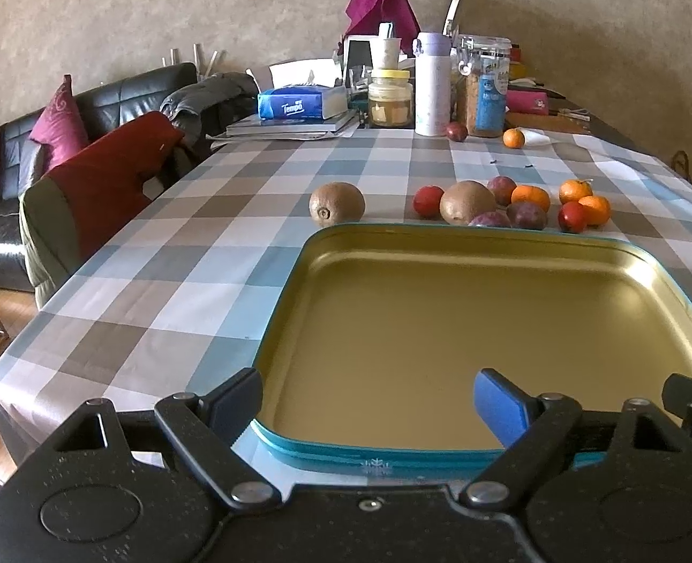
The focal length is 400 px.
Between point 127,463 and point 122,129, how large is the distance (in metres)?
0.713

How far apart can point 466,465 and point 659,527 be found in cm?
13.8

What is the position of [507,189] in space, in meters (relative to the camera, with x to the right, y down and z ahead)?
(0.179, -0.103, 0.413)

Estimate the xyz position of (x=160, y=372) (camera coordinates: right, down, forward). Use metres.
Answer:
(-0.132, 0.064, 0.257)

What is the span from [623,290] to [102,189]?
67.0 centimetres

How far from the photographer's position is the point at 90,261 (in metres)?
0.398

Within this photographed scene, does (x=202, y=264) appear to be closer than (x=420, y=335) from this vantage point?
No

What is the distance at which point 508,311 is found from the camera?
0.283 meters

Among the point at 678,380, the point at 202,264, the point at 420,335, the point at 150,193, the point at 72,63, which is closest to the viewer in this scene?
the point at 678,380

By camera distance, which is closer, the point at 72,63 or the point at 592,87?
the point at 592,87

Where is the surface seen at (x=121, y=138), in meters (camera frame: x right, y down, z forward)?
(-0.390, -0.243, 0.581)

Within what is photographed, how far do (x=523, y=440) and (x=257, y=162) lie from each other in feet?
1.993

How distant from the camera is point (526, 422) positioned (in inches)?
3.63

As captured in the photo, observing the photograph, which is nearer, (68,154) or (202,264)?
(202,264)

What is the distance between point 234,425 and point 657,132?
2212 mm

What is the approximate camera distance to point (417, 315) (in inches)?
11.35

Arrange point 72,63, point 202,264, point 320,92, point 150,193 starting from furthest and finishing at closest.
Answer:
point 72,63, point 320,92, point 150,193, point 202,264

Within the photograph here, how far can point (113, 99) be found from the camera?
1694mm

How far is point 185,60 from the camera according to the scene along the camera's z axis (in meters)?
1.736

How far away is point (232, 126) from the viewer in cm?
76.8

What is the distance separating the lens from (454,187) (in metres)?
0.375

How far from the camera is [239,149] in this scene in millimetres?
687

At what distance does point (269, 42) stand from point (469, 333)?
1853 millimetres
